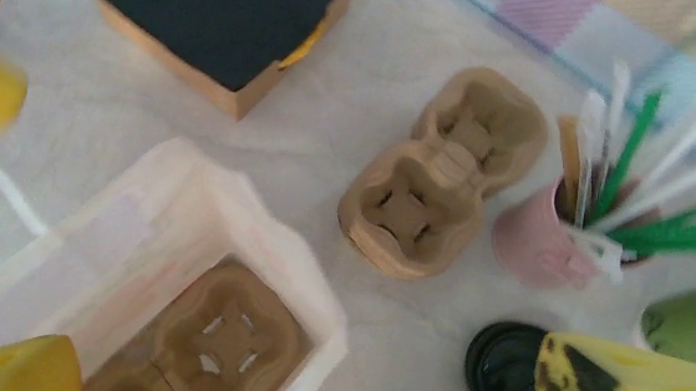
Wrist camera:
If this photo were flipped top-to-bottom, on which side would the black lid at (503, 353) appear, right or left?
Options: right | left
right
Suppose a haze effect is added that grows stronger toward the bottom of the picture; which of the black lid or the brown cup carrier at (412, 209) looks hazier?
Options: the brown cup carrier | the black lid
the black lid
